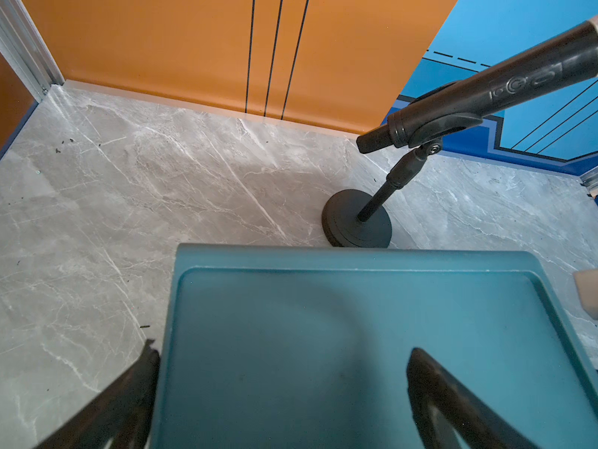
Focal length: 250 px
<question>Does the point at (79,323) lie farther from the camera than the point at (166,94)? Return JSON.</question>
<answer>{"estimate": false}</answer>
<question>How far is the point at (90,65) from me, looking through this camera, in cm? Return JSON.</question>
<answer>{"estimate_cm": 40.5}</answer>
<question>what is distance of the point at (80,305) to the camera
(Unit: cm) Return JSON.</question>
<answer>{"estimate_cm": 27.2}</answer>
<question>Is it the case that the point at (114,338) is closer to the camera than the point at (457,217)? Return JSON.</question>
<answer>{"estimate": true}</answer>
<question>Range to the point at (248,401), in cm? Return JSON.</question>
<answer>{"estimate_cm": 9.2}</answer>
